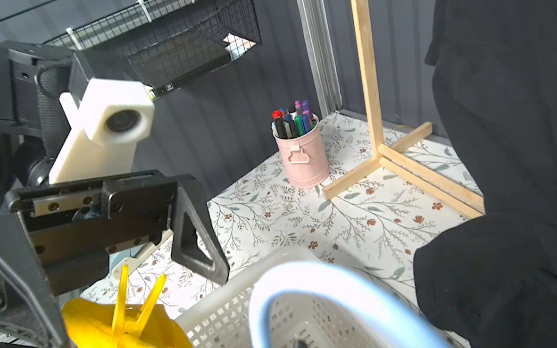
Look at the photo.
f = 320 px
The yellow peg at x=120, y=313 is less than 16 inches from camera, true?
yes
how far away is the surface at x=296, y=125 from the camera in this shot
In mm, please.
590
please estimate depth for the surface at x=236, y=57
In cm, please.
54.1
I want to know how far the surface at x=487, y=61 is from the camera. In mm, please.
335
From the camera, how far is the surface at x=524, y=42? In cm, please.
28.2
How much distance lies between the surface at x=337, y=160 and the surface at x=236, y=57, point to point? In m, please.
0.297
